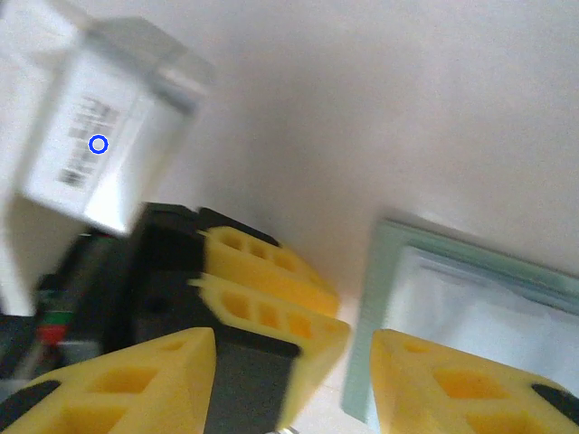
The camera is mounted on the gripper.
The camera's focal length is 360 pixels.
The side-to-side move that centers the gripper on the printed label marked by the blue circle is 4.2 cm left.
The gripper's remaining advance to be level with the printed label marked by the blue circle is 0.6 cm.
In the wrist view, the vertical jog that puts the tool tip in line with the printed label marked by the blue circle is 5.2 cm up.
